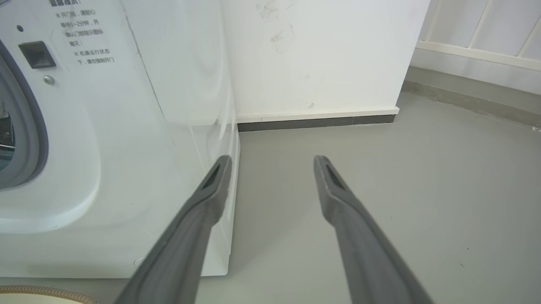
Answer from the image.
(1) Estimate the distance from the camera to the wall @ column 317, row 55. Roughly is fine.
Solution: 29 inches
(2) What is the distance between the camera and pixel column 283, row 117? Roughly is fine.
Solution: 34 inches
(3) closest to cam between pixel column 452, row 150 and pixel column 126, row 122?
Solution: pixel column 126, row 122
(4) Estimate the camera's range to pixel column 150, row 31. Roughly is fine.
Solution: 7 inches
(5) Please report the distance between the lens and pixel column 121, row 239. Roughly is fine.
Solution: 13 inches
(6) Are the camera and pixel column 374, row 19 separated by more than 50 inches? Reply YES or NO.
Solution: NO
